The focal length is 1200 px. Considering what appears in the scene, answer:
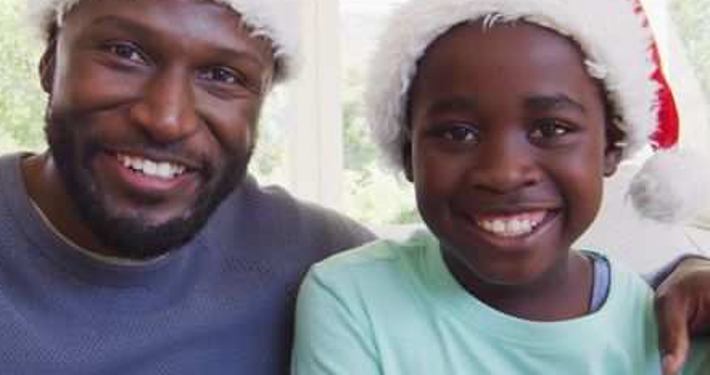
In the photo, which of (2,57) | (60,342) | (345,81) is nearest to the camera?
(60,342)

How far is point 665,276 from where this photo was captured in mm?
1188

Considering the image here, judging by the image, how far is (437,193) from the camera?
3.48 ft

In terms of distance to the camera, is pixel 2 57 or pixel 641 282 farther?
pixel 2 57

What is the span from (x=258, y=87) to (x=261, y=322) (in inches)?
9.0

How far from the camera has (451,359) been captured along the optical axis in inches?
42.2

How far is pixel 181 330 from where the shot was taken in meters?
1.08

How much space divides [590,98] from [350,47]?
4200mm

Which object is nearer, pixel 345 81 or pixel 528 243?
pixel 528 243

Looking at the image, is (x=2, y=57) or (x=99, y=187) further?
(x=2, y=57)

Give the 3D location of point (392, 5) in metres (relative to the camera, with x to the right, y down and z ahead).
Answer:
(0.03, -0.18, 1.18)

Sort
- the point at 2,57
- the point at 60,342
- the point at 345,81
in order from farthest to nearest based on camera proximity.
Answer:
1. the point at 345,81
2. the point at 2,57
3. the point at 60,342

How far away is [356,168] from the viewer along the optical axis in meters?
5.17

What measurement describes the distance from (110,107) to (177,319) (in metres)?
0.20

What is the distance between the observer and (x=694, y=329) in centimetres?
105

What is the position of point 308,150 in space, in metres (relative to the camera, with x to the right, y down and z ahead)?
(-0.20, -0.15, 5.04)

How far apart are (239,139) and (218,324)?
6.8 inches

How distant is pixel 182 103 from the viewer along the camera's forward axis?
3.50ft

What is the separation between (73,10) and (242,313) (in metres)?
0.33

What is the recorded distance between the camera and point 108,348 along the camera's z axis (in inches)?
40.9

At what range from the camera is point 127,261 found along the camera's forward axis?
1.08 meters

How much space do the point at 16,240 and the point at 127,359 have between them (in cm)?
15

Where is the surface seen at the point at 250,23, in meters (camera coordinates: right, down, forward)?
(-0.10, -0.16, 1.15)
